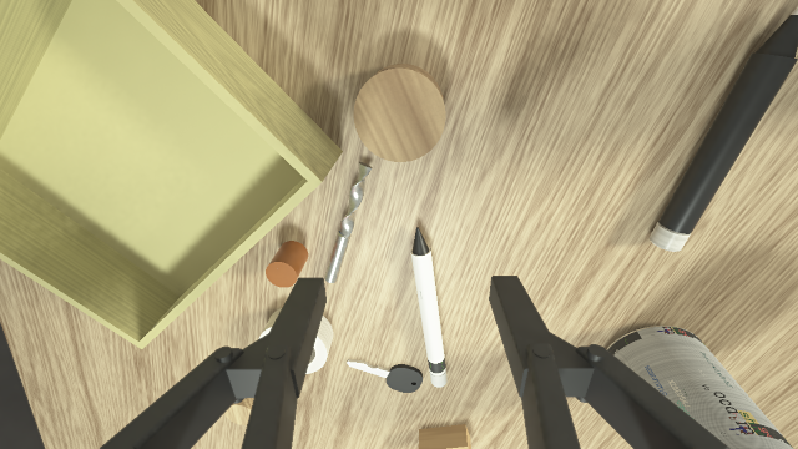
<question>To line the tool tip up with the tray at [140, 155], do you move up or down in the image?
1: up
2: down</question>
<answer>1</answer>
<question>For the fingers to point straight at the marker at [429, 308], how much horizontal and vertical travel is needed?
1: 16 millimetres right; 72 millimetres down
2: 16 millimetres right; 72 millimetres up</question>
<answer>1</answer>
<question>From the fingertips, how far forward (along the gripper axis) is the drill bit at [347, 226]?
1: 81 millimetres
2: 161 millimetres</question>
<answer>1</answer>
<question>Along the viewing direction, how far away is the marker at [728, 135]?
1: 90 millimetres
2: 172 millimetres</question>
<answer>2</answer>
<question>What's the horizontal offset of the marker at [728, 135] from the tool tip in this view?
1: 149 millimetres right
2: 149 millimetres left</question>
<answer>1</answer>
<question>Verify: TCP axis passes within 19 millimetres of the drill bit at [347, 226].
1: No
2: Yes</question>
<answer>1</answer>
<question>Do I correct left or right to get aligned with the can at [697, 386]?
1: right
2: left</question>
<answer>1</answer>
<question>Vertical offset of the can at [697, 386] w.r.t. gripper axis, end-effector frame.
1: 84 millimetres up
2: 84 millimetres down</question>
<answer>2</answer>
